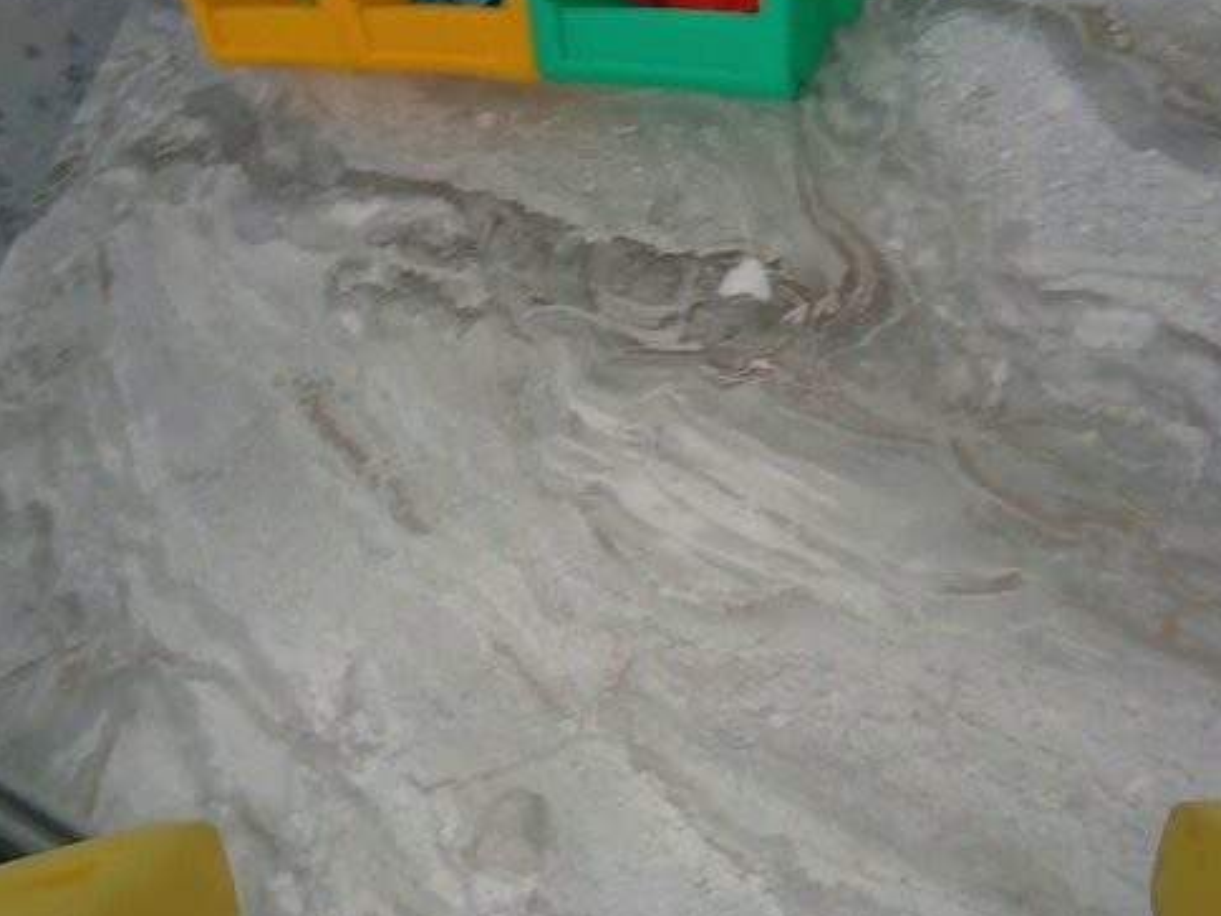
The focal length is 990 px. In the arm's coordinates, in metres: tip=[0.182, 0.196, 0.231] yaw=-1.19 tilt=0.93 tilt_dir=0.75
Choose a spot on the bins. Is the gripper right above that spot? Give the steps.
Bins: pixel (679, 41)
Going straight down, the gripper lands at: (1027, 883)
Offset right in the image ≈ -0.076 m
Offset up in the image ≈ 0.301 m
Image right, in the arm's axes = (cos(yaw), sin(yaw)) = (cos(-1.19), sin(-1.19)) = (0.372, -0.928)
Image up, in the arm's axes = (-sin(yaw), cos(yaw)) = (0.928, 0.372)
Move = offset right * image right + offset up * image up = -0.076 * (0.372, -0.928) + 0.301 * (0.928, 0.372) = (0.251, 0.182) m
Target = tip + move = (0.182, 0.196) + (0.251, 0.182) = (0.433, 0.378) m
Distance to move = sqrt(0.251^2 + 0.182^2) = 0.310 m
Lined up (within 0.02 m)? 0.310 >= 0.02, so no
